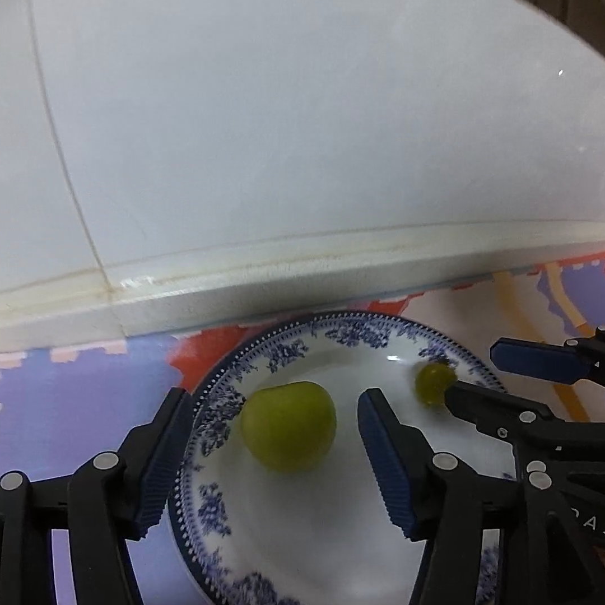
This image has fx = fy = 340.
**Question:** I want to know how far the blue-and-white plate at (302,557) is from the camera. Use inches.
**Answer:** 5.6 in

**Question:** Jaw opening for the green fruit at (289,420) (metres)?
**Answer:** 0.046 m

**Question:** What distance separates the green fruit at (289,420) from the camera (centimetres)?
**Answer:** 15.2 cm

